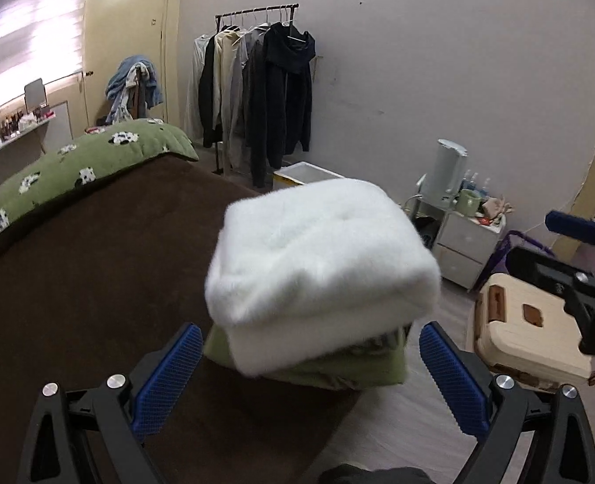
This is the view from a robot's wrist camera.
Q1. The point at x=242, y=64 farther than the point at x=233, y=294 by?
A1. 86.3 centimetres

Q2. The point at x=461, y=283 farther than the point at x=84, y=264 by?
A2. 58.3 centimetres

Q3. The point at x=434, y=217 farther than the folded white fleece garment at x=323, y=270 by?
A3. 101.6 centimetres

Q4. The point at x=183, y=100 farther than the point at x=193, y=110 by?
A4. 84.5 centimetres

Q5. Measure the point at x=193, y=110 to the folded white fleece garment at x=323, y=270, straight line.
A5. 154.5 centimetres

